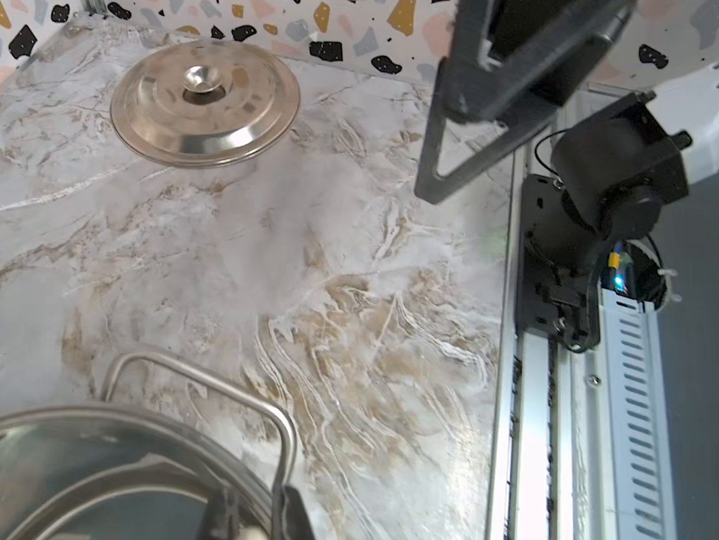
Tell me the distance from the camera to the flat steel lid at [204, 103]. approximately 21.0 inches
Tell me the distance from the camera to the spot at [634, 200]. approximately 15.2 inches
Tell me the distance from the camera to the spot at [169, 330]. approximately 14.7 inches
Tell me the distance from the camera to the spot at [542, 500]. approximately 14.7 inches
Tell me the distance from the camera to the spot at [406, 399]. approximately 15.4 inches
Tell me the distance from the camera to the spot at [361, 150]. approximately 21.9 inches
